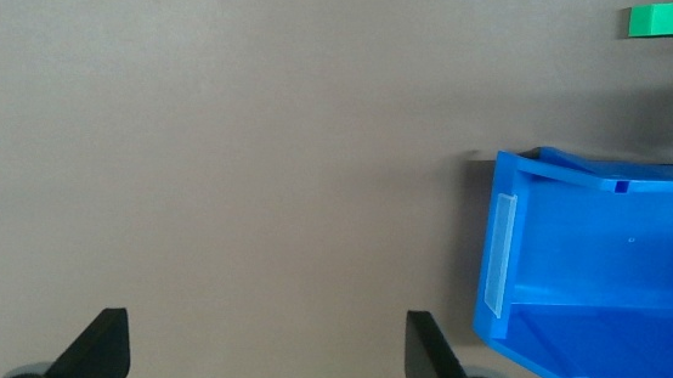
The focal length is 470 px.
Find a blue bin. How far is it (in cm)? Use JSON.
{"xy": [581, 288], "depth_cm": 63.1}
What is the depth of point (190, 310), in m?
0.651
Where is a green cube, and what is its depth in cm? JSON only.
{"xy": [651, 18], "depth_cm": 52.1}
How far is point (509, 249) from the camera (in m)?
0.546
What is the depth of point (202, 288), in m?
0.644
